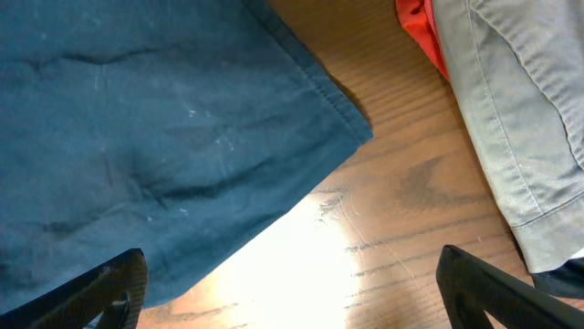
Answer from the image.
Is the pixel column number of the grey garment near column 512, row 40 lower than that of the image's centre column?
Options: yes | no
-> no
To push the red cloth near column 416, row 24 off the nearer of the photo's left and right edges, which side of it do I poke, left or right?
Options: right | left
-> left
